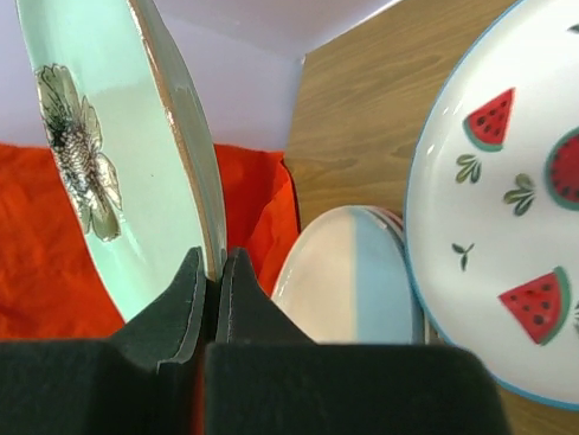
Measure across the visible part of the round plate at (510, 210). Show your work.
Physical span ≈ 19.9 cm
Edge pixels: (509, 8), (509, 388)
Span in pixels = 388 - 8 = 380 px
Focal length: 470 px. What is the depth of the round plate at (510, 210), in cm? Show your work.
Distance from the camera = focal length · physical span / span in pixels = 470 · 19.9 / 380 = 24.6 cm
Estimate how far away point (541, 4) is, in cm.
24.6
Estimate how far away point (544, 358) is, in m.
0.204
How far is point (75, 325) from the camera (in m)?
0.414
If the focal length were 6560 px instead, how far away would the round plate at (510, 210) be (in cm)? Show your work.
Distance from the camera = focal length · physical span / span in pixels = 6560 · 19.9 / 380 = 343.5 cm
